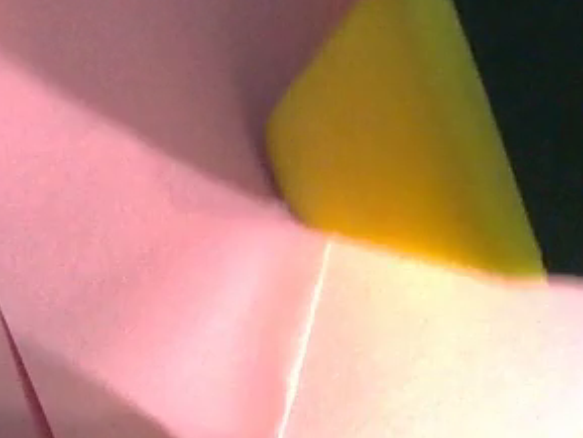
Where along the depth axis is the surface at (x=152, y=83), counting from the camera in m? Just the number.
0.099
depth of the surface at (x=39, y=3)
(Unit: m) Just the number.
0.094
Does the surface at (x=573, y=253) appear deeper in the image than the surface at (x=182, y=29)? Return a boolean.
false
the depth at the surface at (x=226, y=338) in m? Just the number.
0.097
